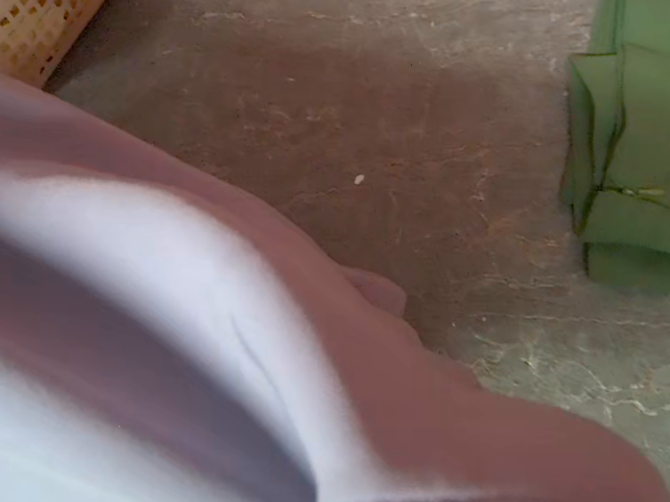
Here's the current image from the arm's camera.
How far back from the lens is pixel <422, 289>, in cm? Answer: 37.0 cm.
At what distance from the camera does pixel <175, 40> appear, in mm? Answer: 485 mm.
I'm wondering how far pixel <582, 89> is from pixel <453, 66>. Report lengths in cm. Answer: 9.2 cm.
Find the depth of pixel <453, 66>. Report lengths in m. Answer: 0.421 m.
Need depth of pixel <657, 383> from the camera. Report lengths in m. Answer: 0.323 m.
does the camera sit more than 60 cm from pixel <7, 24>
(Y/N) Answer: N.
